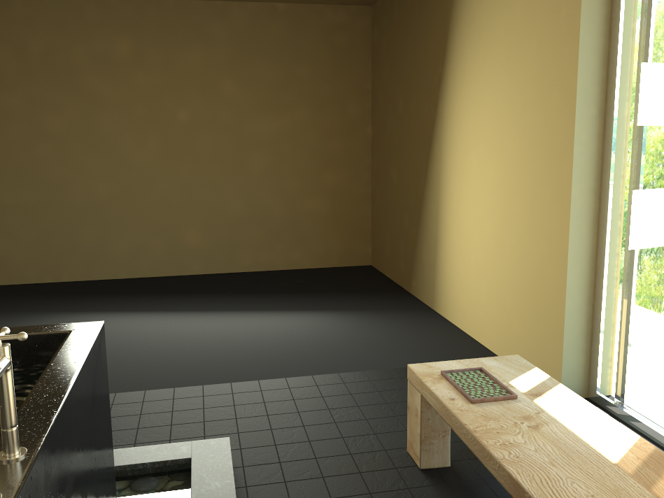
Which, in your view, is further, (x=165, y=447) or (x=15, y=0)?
(x=15, y=0)

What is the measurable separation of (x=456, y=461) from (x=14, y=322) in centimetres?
360

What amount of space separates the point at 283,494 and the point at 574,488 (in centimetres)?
114

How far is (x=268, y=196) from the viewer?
631 centimetres

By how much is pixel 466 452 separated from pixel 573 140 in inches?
61.2

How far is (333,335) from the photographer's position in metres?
4.33

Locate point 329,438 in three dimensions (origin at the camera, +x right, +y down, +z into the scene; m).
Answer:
(-0.01, 0.87, 2.85)

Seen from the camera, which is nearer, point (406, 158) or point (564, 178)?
point (564, 178)

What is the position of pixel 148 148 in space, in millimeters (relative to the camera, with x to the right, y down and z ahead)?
(-1776, -973, 5983)

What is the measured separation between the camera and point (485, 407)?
2230mm

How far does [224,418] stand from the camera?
3059 millimetres

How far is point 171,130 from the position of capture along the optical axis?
6.00 meters

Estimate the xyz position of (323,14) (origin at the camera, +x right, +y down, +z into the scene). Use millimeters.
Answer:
(-83, -2327, 6115)

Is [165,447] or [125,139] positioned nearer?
[165,447]

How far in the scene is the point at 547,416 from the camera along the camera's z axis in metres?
2.16

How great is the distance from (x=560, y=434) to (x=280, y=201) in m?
4.63

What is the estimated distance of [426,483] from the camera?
248 cm

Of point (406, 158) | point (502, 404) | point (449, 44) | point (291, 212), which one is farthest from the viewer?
point (291, 212)

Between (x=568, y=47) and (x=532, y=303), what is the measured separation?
1365 mm

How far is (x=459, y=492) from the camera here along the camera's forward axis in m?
2.41

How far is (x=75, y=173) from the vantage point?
5.88 metres

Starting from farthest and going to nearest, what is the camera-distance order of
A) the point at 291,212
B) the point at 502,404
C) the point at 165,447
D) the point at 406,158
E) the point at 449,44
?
the point at 291,212, the point at 406,158, the point at 449,44, the point at 165,447, the point at 502,404

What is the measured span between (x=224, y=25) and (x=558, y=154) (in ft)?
12.9
